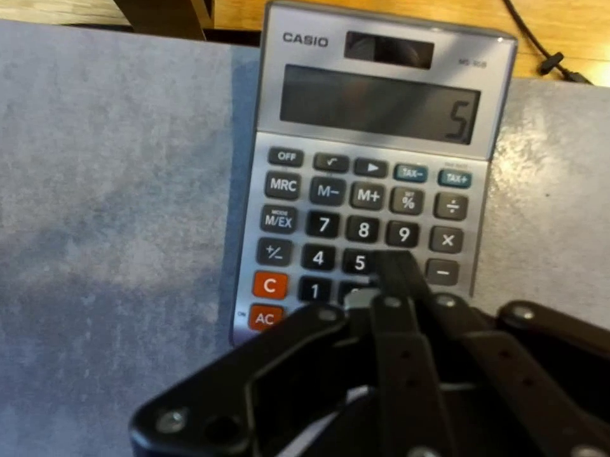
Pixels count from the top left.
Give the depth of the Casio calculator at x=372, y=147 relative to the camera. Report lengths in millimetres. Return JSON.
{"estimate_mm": 197}

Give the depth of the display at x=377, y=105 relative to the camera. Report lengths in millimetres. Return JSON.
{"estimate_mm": 194}

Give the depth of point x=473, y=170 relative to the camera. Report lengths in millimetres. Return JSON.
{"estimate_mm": 198}

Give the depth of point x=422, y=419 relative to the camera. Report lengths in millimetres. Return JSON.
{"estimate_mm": 76}

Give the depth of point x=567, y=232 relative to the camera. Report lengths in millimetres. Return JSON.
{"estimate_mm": 218}

